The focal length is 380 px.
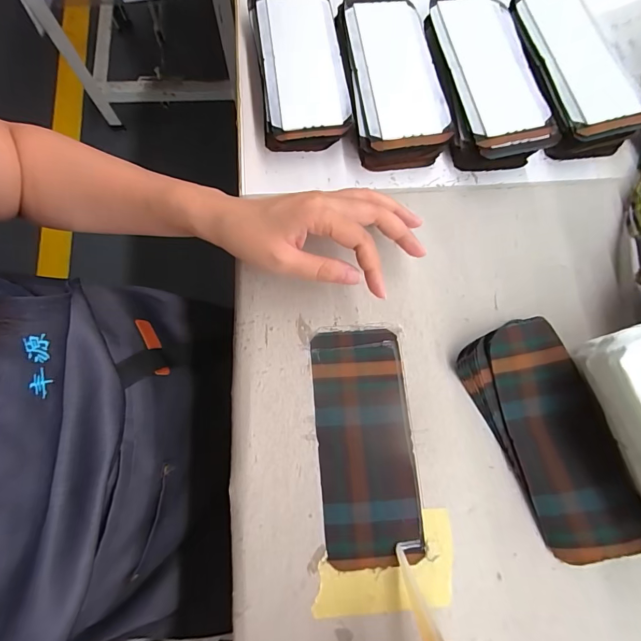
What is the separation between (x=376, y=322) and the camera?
32.3cm

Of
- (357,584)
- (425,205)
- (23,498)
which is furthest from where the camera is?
(425,205)

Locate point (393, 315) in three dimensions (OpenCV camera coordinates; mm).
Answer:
(60, -6, 326)

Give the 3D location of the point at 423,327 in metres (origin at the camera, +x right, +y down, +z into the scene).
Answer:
(0.085, 0.004, 0.326)

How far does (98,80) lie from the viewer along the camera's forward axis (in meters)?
0.914

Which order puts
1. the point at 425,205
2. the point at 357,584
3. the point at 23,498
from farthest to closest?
the point at 425,205 > the point at 357,584 > the point at 23,498

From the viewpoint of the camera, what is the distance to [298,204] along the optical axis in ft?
0.881

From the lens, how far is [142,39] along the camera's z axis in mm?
1111

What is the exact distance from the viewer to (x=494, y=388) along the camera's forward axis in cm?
31.1

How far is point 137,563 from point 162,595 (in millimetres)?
68

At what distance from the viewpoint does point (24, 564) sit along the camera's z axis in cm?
22.6

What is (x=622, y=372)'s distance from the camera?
0.866ft

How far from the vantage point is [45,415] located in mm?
233

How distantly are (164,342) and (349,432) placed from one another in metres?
0.220

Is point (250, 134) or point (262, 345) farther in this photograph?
point (250, 134)

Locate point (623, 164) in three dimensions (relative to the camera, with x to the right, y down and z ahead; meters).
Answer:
(0.285, -0.149, 0.363)

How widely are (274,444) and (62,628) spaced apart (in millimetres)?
173

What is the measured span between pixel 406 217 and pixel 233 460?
0.762ft

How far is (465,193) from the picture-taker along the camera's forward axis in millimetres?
348

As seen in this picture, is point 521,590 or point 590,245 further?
point 590,245

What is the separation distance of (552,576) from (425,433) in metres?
0.126

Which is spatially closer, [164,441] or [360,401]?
[360,401]

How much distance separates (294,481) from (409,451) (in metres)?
0.089
